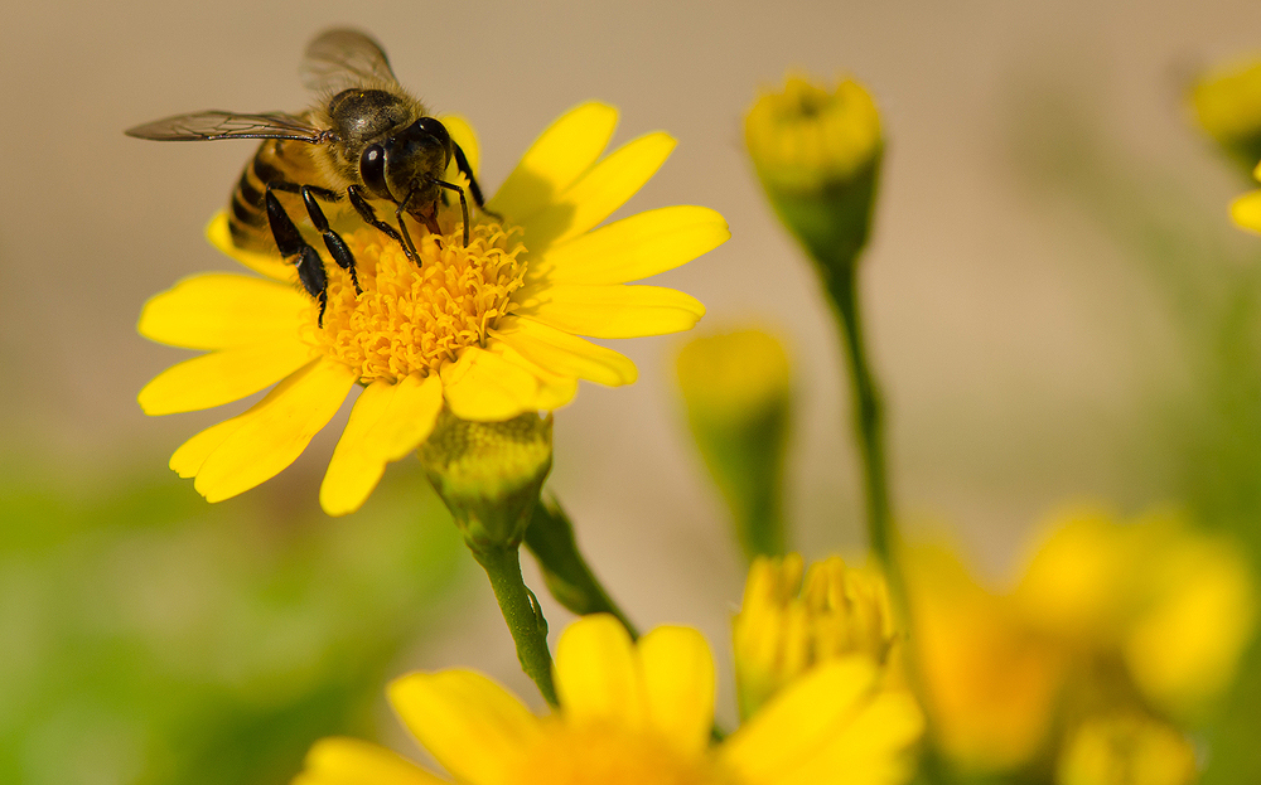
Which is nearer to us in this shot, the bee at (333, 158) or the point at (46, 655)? bee at (333, 158)
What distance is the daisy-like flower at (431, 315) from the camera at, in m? 0.061
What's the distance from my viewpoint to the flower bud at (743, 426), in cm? 7.4
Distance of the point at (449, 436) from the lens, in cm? 5.6
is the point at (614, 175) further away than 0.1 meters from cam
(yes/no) No
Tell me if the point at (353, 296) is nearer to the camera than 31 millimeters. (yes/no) No
